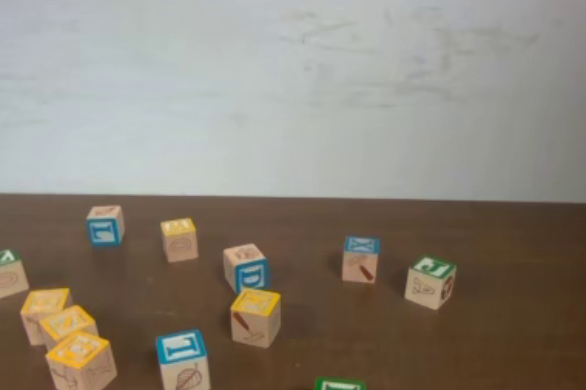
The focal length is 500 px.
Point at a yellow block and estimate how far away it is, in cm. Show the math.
Position in the image: (255, 302)
Edge pixels: (235, 299), (275, 304)
Size in pixels = sqrt((275 - 235)^2 + (304 - 299)^2) = 40 px
True size: about 3.1 cm
Distance = focal length * true size / size in pixels = 500 * 3.1 / 40 = 38.8 cm
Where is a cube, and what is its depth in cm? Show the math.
Position in the image: (182, 358)
Edge pixels: (161, 368), (207, 360)
Size in pixels = sqrt((207 - 161)^2 + (368 - 360)^2) = 47 px
True size: about 3.0 cm
Distance = focal length * true size / size in pixels = 500 * 3.0 / 47 = 31.9 cm
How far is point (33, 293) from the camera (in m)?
0.398
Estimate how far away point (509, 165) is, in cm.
61.0
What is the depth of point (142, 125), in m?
0.611
